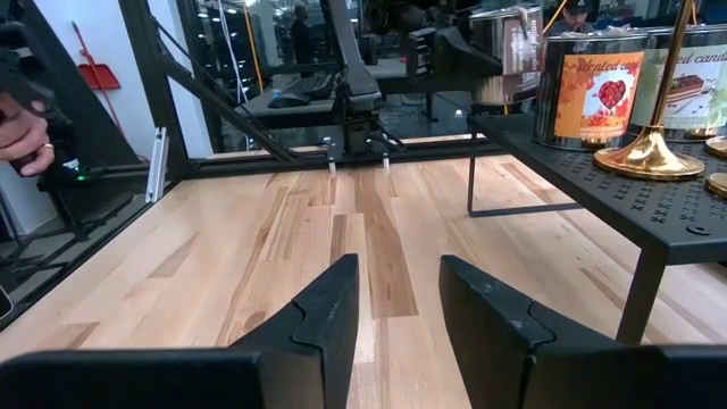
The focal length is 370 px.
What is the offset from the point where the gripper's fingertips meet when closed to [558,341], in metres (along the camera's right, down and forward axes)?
(0.020, 0.003, -0.051)

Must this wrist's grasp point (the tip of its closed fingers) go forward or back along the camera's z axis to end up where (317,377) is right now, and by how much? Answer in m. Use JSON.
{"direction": "back", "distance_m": 0.054}

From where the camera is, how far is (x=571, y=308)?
34.3cm

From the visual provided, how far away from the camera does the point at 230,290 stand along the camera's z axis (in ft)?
1.332

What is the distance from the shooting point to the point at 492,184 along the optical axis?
2.104 feet

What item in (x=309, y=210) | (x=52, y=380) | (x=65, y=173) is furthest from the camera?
(x=65, y=173)

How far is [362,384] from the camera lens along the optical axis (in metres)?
0.281

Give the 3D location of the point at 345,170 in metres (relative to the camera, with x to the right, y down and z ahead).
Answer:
(-0.040, -0.073, 0.767)

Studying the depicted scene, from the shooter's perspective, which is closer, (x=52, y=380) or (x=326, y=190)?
(x=52, y=380)

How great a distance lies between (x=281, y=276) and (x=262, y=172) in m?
0.419

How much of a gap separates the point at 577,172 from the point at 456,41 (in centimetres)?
20.0

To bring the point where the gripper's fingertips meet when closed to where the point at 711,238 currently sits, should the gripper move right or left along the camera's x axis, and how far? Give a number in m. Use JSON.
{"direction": "right", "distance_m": 0.156}

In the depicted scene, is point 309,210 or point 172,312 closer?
point 172,312

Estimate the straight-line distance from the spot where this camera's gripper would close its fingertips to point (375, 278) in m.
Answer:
0.305

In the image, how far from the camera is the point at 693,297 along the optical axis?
13.57 inches

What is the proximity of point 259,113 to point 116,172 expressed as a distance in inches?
16.30

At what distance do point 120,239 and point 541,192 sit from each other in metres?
0.653

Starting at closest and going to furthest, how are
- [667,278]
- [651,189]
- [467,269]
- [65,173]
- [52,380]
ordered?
[52,380], [467,269], [651,189], [667,278], [65,173]

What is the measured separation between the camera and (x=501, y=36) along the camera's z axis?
36.8cm

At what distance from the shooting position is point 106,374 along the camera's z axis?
0.117 feet

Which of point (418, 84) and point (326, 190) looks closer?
point (418, 84)

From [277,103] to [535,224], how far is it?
0.919 m

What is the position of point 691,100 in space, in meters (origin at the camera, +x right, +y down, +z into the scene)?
(0.278, -0.090, 0.311)

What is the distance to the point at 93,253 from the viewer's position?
506 millimetres

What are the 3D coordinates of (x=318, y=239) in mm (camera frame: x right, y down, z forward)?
(-63, 45, 501)

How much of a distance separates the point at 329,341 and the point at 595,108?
1.089 ft

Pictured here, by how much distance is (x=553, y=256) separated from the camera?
42.4cm
